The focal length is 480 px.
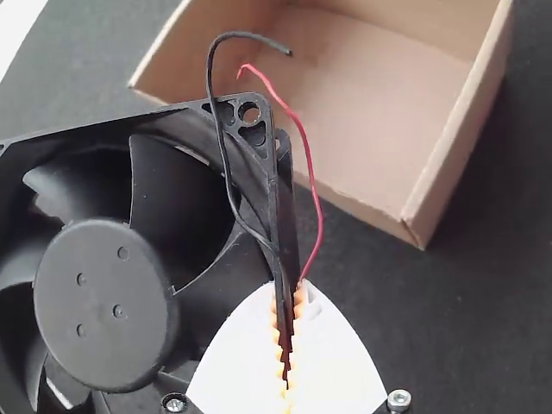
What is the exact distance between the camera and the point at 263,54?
329mm

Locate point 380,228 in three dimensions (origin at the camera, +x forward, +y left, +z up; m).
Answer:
(0.270, -0.056, -0.007)

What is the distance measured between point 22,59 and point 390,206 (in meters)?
0.469

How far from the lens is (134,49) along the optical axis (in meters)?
0.384

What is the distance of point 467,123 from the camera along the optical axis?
0.640 feet

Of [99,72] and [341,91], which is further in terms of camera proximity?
[99,72]

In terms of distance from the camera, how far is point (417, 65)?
28.4 centimetres

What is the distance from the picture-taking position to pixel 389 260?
269mm

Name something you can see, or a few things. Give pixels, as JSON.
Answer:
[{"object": "black wire", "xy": [220, 130]}, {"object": "red wire", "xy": [310, 169]}]

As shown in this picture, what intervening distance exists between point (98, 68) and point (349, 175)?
0.878 ft

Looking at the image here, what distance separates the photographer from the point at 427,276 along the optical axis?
259mm

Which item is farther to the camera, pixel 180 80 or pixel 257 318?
pixel 180 80

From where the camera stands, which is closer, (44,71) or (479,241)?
(479,241)

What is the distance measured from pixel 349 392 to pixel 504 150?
0.208m

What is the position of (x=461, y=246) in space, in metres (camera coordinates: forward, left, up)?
(0.256, -0.102, -0.017)

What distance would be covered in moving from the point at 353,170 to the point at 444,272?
83mm

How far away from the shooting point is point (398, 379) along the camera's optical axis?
0.252 metres

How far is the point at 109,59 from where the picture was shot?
395 millimetres
